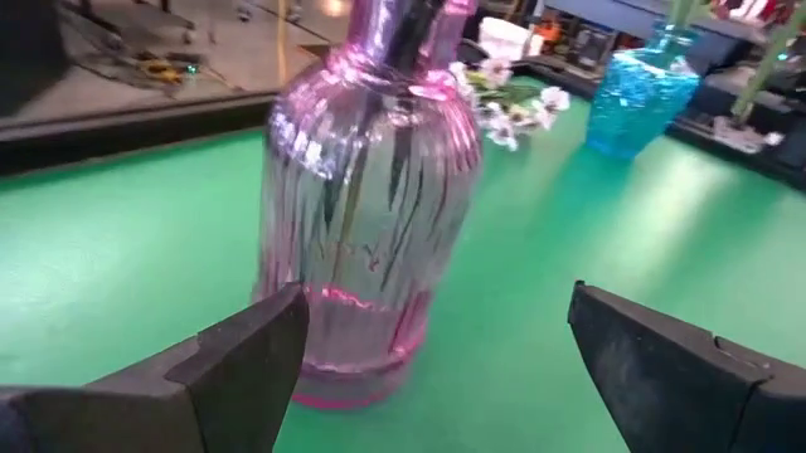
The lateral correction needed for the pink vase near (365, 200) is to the left.
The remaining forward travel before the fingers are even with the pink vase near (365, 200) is 0.007 m.
